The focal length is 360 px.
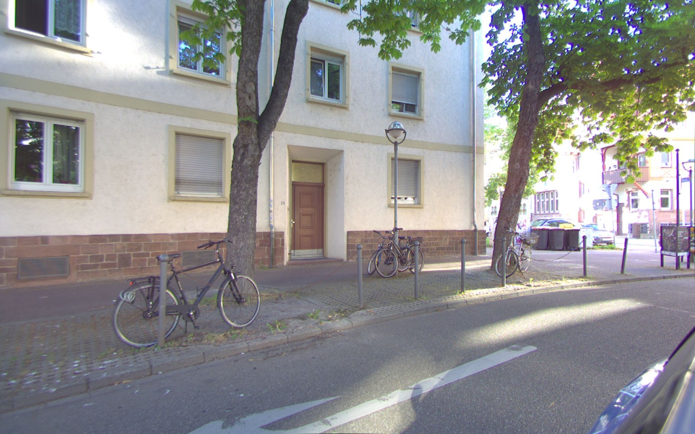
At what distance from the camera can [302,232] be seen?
37.6 feet

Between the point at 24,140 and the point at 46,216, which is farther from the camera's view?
the point at 24,140

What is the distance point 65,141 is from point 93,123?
853mm

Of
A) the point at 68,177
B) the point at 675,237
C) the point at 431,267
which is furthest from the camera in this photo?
the point at 675,237

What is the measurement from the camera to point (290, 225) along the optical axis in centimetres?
1110

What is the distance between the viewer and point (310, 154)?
37.0ft

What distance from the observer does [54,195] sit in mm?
7363

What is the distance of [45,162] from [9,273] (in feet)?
7.27

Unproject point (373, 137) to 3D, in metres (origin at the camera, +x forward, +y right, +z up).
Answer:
(11.89, 1.02, 2.40)

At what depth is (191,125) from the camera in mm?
9022

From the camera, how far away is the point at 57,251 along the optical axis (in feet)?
24.2

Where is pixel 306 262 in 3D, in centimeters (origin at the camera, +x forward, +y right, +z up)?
(1068, -108, -142)

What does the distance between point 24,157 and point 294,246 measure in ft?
27.6

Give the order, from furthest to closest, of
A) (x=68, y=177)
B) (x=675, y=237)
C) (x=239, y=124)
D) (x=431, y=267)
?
(x=675, y=237) > (x=431, y=267) > (x=68, y=177) > (x=239, y=124)

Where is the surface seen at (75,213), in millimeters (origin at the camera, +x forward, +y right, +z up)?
(7611, -5664, -7)

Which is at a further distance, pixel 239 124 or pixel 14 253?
pixel 14 253

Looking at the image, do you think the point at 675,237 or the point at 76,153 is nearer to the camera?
the point at 76,153

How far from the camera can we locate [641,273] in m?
9.52

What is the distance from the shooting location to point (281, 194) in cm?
1035

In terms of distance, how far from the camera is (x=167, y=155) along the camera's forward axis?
872 centimetres

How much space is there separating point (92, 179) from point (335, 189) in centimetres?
642

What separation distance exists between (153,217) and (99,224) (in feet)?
3.52

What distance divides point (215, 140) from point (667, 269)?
13181 mm
